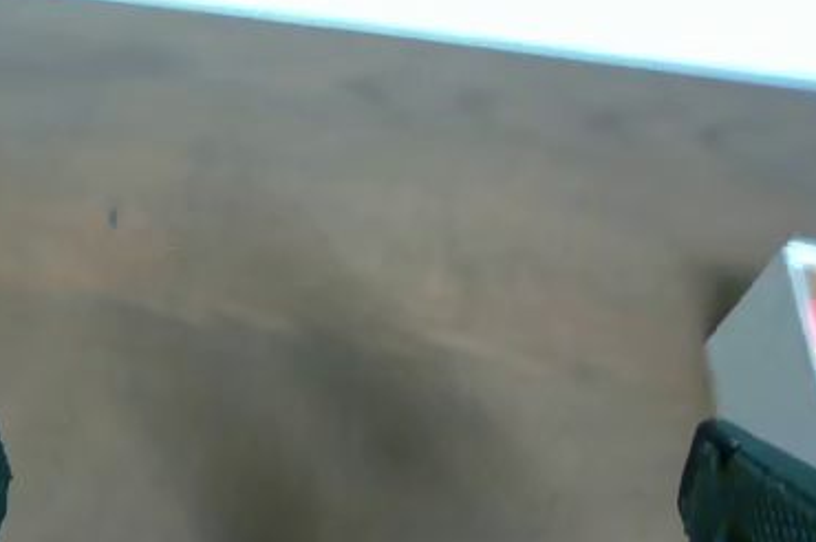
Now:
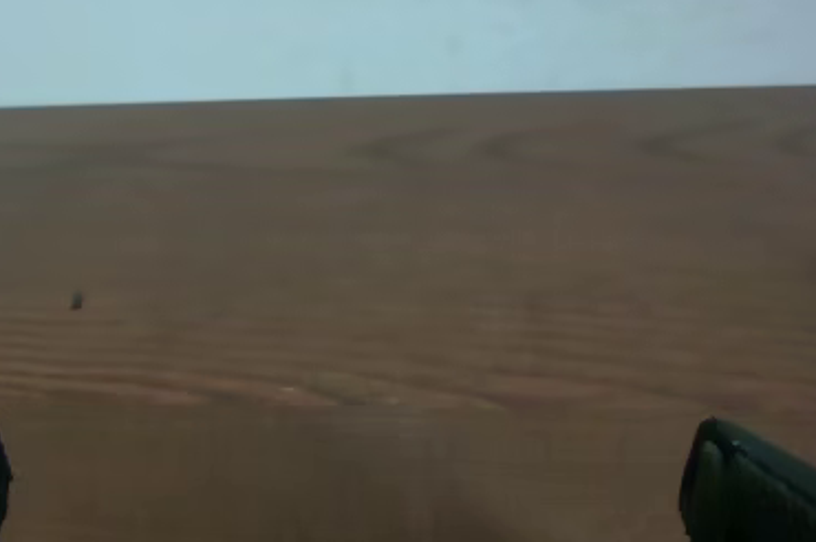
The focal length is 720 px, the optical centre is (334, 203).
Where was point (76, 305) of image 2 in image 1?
[112, 221]
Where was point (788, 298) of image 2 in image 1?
[657, 290]
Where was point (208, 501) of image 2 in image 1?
[216, 400]
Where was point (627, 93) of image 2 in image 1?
[592, 61]
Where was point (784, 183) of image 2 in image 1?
[690, 181]
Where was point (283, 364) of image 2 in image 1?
[274, 297]
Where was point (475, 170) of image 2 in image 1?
[446, 129]
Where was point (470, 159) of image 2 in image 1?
[444, 116]
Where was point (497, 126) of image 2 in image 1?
[473, 82]
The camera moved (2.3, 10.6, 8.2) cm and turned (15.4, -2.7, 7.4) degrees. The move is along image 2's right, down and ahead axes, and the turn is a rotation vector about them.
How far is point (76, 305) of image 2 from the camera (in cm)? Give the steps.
Same point in image 1: (112, 221)
Lens distortion: small
Without the rotation = (112, 221) rotated by (-15.4, 2.7, -7.4) degrees = (156, 447)
Disparity in y = 447 - 305 = 142 px
Pixels from centre = 447 - 203 = 244 px
Depth = (focal length * move down - pixels from centre * move ahead) / disparity = (720 * 10.6 - 244 * 8.2) / 142 = (7632 - 2000.8) / 142 = 5631.2 / 142 = 39.7 cm
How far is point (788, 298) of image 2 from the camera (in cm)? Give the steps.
Same point in image 1: (657, 290)
Lens distortion: small
Without the rotation = (657, 290) rotated by (-15.4, 2.7, -7.4) degrees = (744, 452)
Disparity in y = 452 - 298 = 154 px
Pixels from centre = 452 - 203 = 249 px
Depth = (focal length * move down - pixels from centre * move ahead) / disparity = (720 * 10.6 - 249 * 8.2) / 154 = (7632 - 2041.8) / 154 = 5590.2 / 154 = 36.3 cm
